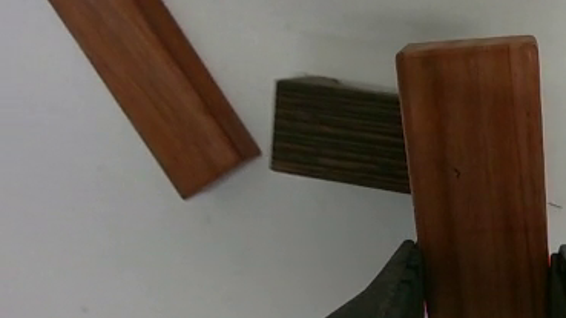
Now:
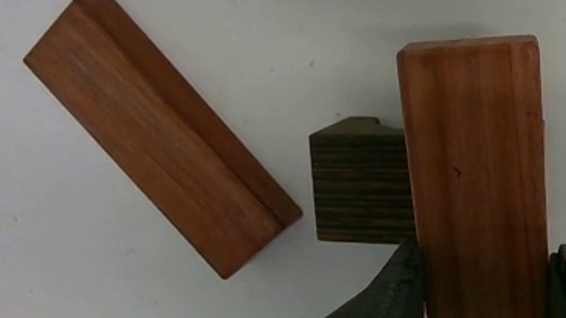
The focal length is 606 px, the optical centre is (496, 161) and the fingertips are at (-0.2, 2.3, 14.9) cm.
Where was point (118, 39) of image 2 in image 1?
out of view
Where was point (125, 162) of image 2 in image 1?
[112, 84]
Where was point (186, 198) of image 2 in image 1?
[161, 123]
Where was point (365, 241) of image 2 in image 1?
[310, 176]
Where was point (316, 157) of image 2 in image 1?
[280, 99]
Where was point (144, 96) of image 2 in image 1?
[140, 31]
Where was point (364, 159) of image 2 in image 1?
[319, 106]
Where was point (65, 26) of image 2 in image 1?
out of view
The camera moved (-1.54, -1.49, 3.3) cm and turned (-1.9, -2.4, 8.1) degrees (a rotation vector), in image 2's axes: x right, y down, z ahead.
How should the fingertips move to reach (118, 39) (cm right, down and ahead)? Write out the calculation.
In image 1: out of view, so can't triangulate
Estimated depth ≈ 17.4 cm
Right of the camera = (x - centre x) · depth / focal length = (118 - 496) · 17.4 / 606 = -10.9 cm
Down from the camera = (y - centre y) · depth / focal length = (39 - 161) · 17.4 / 606 = -3.5 cm
Offset = (right, down, depth) - fingertips = (-10.9, -3.5, 17.4) - (-0.2, 2.3, 14.9) = (-10.7, -5.8, 2.5) cm
Is that point where the fingertips would close? no
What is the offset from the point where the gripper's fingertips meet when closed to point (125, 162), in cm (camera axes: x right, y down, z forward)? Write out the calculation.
In image 1: (112, 84)
Lens distortion: small
With the camera's turn undone = (112, 84) rotated by (1.9, 2.4, -8.1) degrees = (137, 118)
Disparity in y = 118 - 162 = -44 px
Pixels from centre = 118 - 161 = -43 px
Depth = (focal length · move down - pixels from centre · move ahead) / disparity = (606 · (-1.49) - (-43) · 3.3) / (-44) = (-902.94 - (-141.9)) / (-44) = -761.04 / (-44) = 17.3 cm
Right of the camera ≈ -10.8 cm
Down from the camera ≈ 0.0 cm
Offset = (right, down, depth) - fingertips = (-10.8, 0.0, 17.3) - (-0.2, 2.3, 14.9) = (-10.6, -2.3, 2.4) cm
Is that point where the fingertips would close? no
